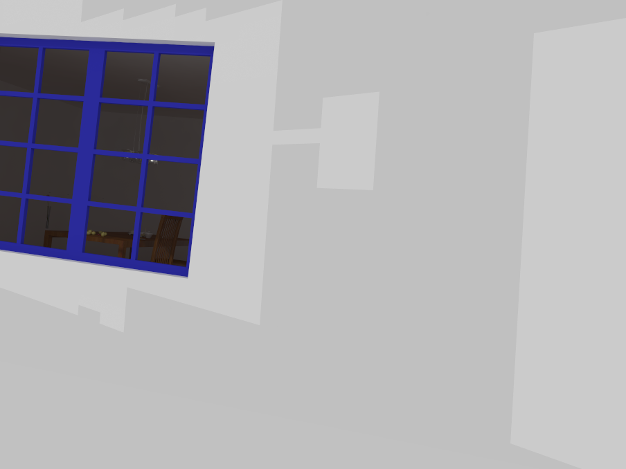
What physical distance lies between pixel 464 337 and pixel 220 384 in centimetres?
143

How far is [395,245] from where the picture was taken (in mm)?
3405

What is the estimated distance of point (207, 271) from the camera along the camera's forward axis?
3656 mm

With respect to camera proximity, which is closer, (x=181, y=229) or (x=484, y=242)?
(x=484, y=242)

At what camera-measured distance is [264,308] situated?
141 inches

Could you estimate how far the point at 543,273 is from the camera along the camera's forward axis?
10.6ft

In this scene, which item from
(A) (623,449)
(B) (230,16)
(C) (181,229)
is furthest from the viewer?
(C) (181,229)

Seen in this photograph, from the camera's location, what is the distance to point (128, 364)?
3772 mm

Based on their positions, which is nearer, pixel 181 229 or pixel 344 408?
pixel 344 408

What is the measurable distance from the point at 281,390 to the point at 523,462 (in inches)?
53.1

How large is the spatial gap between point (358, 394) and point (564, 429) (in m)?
1.08

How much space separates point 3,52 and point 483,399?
225 inches

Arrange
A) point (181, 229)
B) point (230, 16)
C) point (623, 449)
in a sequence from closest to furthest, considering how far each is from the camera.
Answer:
point (623, 449)
point (230, 16)
point (181, 229)

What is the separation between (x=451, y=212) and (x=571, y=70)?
96 cm

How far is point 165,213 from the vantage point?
12.5ft

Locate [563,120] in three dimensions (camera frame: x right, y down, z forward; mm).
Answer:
(1301, -593, 3212)

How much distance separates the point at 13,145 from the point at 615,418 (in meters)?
3.96

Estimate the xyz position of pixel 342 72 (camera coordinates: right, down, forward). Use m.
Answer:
(0.17, -0.92, 3.48)

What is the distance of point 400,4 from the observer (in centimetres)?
341

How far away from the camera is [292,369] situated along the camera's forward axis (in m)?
3.53

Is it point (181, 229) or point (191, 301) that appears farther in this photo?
point (181, 229)

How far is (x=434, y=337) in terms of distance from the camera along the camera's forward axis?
11.0 feet

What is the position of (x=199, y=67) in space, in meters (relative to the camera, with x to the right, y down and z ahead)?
(-1.10, -1.62, 5.90)
